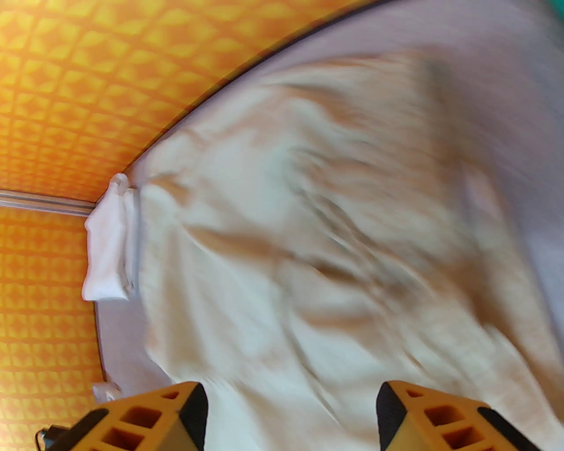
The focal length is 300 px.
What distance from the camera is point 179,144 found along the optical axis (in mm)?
386

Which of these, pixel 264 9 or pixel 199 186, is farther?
pixel 199 186

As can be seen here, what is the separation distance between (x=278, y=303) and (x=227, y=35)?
0.945 feet

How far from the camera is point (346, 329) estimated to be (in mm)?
208

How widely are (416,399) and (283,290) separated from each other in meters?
0.18

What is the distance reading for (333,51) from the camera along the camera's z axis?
23.5cm

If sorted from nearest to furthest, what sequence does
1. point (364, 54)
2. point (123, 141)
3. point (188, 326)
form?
point (364, 54), point (188, 326), point (123, 141)

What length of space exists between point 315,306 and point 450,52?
23.4 centimetres

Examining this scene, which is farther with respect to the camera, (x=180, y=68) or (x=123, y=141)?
(x=123, y=141)

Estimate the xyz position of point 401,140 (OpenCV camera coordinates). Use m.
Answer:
(0.084, -0.073, 0.193)

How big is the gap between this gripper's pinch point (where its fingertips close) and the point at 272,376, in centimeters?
17.1

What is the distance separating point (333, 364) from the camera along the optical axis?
211 mm

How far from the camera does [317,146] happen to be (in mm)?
238

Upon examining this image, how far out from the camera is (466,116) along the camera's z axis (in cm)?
16.1

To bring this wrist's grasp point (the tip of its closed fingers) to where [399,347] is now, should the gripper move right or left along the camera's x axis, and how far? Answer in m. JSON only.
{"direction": "right", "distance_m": 0.076}

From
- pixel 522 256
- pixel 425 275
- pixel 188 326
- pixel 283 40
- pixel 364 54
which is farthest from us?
pixel 188 326

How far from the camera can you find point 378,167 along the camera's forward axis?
0.668 feet

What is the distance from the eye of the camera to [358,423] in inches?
7.49

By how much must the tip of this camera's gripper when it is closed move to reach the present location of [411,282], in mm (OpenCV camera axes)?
(82, -22, 92)

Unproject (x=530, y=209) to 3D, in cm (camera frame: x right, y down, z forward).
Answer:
(15.4, -2.0, 13.3)

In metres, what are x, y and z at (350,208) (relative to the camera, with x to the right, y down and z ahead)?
(0.049, -0.025, 0.216)

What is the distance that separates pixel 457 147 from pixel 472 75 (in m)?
0.07

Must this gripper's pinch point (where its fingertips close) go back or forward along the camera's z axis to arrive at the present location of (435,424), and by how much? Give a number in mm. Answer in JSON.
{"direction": "back", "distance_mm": 26}

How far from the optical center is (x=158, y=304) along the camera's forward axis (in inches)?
14.88

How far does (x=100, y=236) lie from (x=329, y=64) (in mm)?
540

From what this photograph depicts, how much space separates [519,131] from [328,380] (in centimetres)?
23.2

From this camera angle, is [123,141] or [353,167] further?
[123,141]
